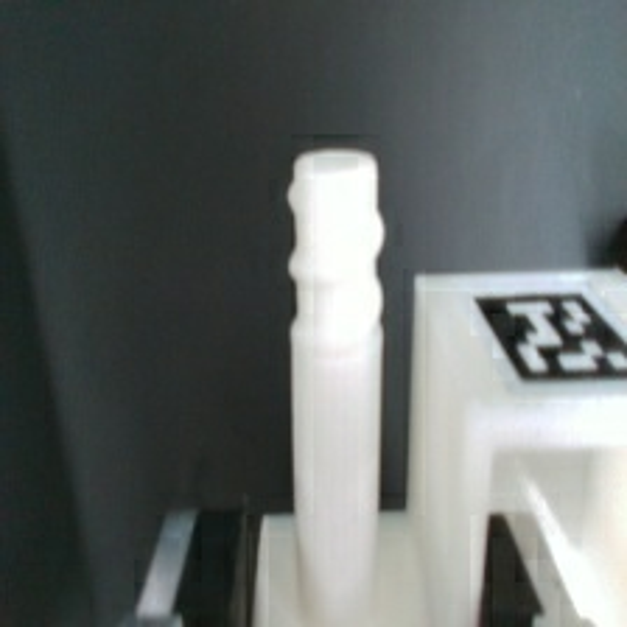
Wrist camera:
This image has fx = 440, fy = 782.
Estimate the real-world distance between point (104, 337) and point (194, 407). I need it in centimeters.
About 3.6cm apart.
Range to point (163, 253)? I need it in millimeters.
I'd estimate 165mm.
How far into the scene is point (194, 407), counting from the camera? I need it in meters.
It's 0.164m away.
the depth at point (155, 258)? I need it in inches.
About 6.5in.
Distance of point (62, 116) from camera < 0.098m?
No
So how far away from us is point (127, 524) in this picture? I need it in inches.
Its depth is about 6.4in.
